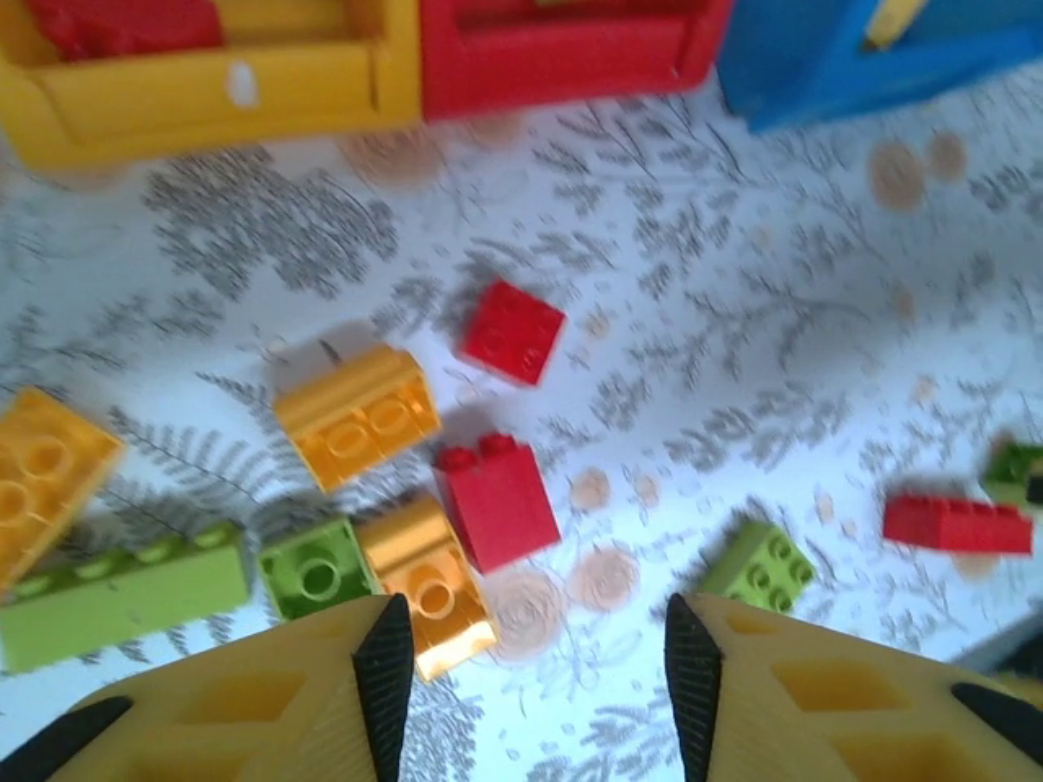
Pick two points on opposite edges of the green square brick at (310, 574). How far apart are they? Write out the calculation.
Actual size: about 3.2 cm
Edges: (270, 590), (362, 554)
Size in the image = sqrt((362 - 270)^2 + (590 - 554)^2) = 99 px
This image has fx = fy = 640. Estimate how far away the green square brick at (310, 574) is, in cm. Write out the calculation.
Depth = focal length * actual size / size in the image = 640 * 3.2 / 99 = 20.7 cm
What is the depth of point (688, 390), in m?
0.285
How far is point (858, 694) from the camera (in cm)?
6.8
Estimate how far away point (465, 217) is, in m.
0.254
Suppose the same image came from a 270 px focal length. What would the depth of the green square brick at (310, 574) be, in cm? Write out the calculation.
Depth = focal length * actual size / size in the image = 270 * 3.2 / 99 = 8.7 cm
